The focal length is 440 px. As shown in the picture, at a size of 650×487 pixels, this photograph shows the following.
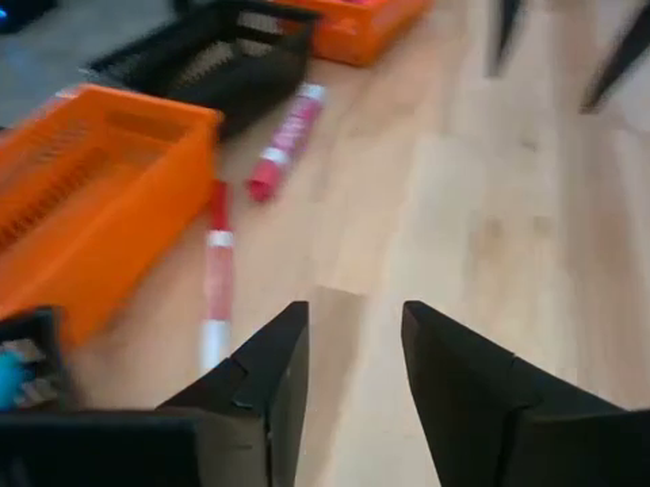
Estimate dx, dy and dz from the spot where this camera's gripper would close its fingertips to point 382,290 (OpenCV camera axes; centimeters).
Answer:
(2.1, 0.4, 12.0)

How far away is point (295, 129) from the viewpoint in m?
0.306

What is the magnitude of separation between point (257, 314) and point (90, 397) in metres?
0.086

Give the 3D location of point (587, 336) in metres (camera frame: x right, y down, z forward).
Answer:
(0.122, 0.043, 0.204)

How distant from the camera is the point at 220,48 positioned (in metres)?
0.400

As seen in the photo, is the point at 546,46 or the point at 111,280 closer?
the point at 111,280

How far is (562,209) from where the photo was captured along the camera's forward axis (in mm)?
258

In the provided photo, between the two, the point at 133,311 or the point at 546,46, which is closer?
the point at 133,311

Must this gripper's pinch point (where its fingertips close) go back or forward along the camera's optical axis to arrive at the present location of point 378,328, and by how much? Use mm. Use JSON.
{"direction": "forward", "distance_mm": 105}

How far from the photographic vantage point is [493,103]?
337mm

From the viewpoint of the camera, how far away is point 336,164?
0.301 m

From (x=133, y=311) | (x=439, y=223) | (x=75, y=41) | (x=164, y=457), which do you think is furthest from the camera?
(x=75, y=41)

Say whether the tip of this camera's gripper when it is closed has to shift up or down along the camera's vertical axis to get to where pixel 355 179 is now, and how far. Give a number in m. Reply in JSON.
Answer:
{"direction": "up", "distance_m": 0.062}

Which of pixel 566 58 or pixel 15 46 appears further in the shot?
pixel 15 46

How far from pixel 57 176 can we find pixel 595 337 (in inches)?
12.60

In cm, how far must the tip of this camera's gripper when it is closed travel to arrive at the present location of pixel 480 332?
12.1

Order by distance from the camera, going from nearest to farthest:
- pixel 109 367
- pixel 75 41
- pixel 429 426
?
pixel 429 426 < pixel 109 367 < pixel 75 41

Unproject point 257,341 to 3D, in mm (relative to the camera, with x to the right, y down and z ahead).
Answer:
(-12, 18, 81)

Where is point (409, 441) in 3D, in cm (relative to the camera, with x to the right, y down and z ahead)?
(3.5, 8.1, 17.9)

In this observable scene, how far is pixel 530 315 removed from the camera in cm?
21.3

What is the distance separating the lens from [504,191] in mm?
271

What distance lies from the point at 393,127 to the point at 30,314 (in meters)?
0.254

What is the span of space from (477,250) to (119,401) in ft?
0.641

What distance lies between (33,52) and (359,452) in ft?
10.482

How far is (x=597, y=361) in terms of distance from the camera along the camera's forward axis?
19.5 centimetres

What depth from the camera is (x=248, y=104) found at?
0.321m

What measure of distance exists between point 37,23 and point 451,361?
3.689m
